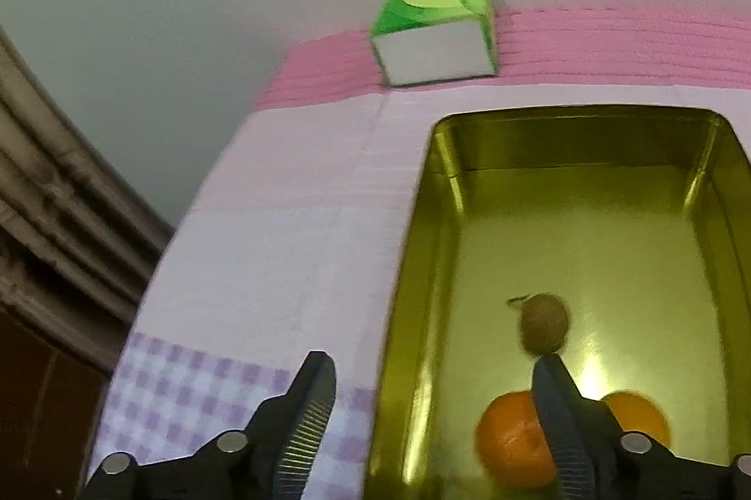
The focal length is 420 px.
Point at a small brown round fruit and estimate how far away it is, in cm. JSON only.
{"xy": [544, 317], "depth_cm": 18.2}
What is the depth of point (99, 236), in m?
0.754
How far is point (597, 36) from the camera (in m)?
0.332
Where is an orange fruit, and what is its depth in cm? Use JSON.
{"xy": [510, 442], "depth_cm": 14.2}
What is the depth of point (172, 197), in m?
0.841
